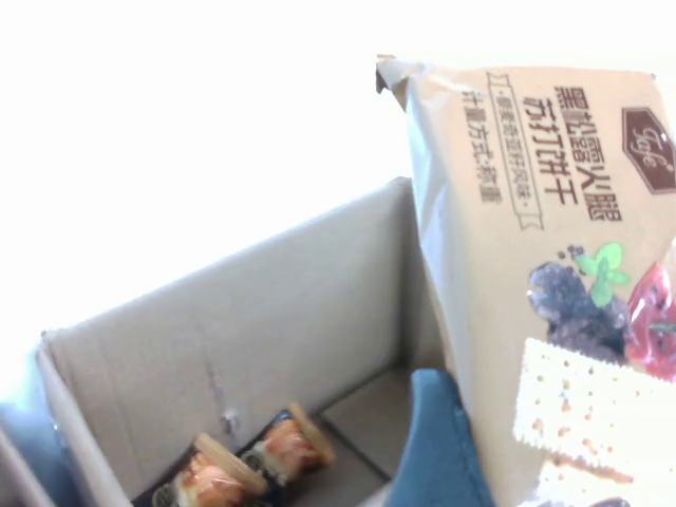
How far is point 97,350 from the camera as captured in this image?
358 millimetres

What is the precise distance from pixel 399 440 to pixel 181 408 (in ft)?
0.55

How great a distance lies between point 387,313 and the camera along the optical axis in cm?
51.7

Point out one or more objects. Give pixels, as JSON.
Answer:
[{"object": "packet", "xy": [528, 211]}]

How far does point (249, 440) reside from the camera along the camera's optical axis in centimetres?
48.1

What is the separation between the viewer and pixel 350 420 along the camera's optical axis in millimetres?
501

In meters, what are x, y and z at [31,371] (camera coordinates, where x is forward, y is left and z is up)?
(0.344, 0.162, -0.058)

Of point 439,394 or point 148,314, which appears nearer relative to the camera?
point 439,394

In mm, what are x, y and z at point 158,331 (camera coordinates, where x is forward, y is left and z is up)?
(377, 103, -41)

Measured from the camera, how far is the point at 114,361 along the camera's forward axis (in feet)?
1.21

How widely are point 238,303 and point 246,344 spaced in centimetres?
3.9

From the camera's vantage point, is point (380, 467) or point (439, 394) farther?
point (380, 467)

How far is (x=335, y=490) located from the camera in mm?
452

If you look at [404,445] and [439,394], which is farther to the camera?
[404,445]

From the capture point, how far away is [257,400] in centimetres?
46.8

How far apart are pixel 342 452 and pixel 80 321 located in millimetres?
224

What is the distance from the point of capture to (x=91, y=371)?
0.36 meters

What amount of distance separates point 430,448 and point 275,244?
323 millimetres
